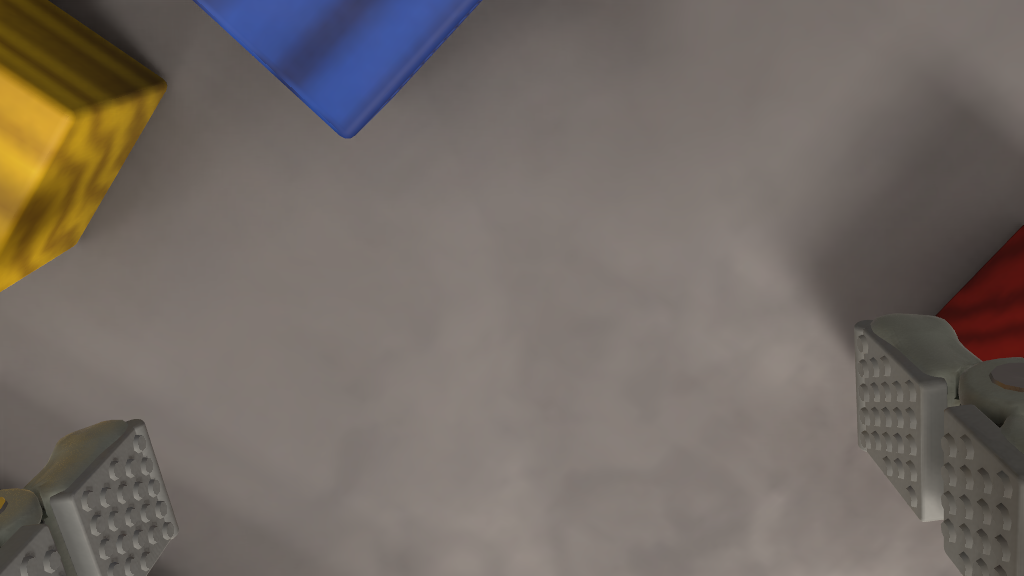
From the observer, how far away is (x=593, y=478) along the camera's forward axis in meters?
0.242

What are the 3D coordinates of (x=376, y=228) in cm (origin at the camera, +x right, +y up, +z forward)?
(-3.3, 1.5, 21.8)

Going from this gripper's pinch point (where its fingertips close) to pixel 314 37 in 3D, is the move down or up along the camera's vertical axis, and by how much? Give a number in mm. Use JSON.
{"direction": "up", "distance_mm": 67}

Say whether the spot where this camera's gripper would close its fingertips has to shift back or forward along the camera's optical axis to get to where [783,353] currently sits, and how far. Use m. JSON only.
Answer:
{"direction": "forward", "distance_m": 0.080}

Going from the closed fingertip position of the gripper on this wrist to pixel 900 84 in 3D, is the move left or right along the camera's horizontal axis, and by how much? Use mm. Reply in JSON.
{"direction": "right", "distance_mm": 92}

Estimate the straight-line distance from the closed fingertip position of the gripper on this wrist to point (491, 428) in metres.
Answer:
0.090

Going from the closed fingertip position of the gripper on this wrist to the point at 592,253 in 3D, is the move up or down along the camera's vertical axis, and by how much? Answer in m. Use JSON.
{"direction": "up", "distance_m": 0.032}

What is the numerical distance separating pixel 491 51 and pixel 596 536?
0.135 meters

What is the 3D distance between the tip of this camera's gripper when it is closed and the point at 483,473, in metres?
0.098

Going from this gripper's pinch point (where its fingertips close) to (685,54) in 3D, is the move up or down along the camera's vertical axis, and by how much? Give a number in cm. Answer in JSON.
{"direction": "up", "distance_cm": 7.7}

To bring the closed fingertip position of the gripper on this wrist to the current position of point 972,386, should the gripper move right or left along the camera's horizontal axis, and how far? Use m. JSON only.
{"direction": "right", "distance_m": 0.061}

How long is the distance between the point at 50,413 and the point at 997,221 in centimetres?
24.8

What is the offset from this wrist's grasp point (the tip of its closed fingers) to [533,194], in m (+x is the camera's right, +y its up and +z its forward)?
(0.007, 0.046, 0.067)

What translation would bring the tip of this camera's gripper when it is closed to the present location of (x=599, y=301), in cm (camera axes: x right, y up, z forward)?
(2.4, 2.0, 7.6)

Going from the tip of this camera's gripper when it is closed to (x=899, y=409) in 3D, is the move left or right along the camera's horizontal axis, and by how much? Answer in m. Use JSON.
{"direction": "right", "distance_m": 0.057}

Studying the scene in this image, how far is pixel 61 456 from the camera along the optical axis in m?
0.137

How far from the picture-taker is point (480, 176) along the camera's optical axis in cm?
21.3

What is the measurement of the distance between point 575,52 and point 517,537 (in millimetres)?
133

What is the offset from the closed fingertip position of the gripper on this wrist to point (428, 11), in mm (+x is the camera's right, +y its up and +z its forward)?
(-12, 71, 3)

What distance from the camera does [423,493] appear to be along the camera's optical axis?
0.244 metres
